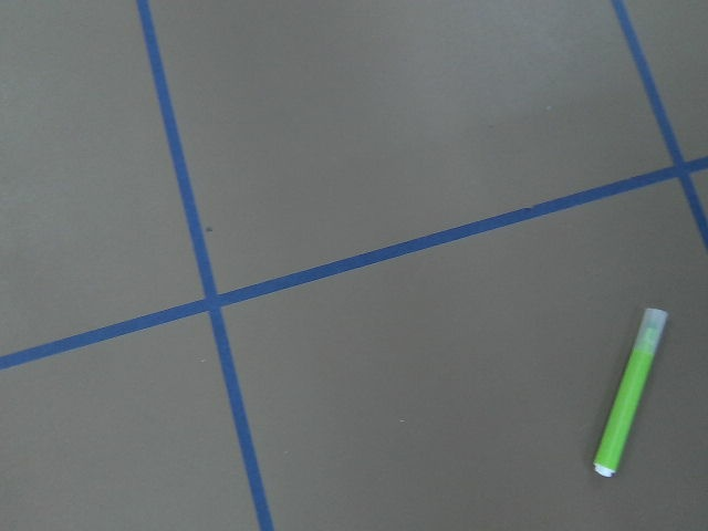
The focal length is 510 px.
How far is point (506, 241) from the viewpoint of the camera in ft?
1.388

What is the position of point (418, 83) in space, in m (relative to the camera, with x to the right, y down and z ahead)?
(0.056, -0.159, 0.442)

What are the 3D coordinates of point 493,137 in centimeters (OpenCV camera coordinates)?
(11.9, -11.0, 43.6)

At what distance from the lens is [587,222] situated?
42.6 cm

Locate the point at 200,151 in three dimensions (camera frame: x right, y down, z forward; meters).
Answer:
(-0.129, -0.098, 0.432)

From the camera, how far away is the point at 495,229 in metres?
0.425

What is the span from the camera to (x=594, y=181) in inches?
16.98

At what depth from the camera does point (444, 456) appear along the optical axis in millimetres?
398

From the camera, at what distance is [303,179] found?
429 millimetres

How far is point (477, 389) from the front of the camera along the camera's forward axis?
40.5 cm

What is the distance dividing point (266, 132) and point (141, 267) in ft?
0.498

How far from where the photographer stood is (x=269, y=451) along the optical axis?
39.7 centimetres

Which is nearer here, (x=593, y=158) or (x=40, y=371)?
(x=40, y=371)

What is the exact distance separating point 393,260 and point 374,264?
0.016 m

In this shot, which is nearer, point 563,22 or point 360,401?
point 360,401

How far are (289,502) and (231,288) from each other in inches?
6.77

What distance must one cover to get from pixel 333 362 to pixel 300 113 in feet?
0.691

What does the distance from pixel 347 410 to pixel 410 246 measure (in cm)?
14.1

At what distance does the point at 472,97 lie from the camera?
441mm

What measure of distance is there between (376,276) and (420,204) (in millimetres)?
71
